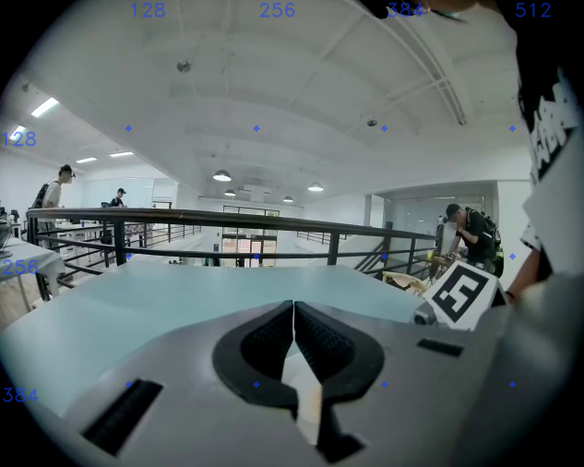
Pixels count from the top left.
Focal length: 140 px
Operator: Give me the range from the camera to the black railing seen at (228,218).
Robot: about 0.68 m
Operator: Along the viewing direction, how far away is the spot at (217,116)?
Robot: about 2.56 m
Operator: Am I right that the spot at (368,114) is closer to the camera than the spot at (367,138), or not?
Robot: yes
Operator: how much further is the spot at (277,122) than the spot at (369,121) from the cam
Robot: about 1.08 m
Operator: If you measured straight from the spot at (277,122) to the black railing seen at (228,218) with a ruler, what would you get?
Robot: about 3.53 m
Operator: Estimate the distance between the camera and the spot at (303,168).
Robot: about 5.09 m
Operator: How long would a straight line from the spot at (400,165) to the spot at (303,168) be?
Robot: about 3.31 m
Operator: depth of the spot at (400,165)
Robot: about 3.05 m
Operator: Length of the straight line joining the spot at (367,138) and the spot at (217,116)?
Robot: about 3.94 m
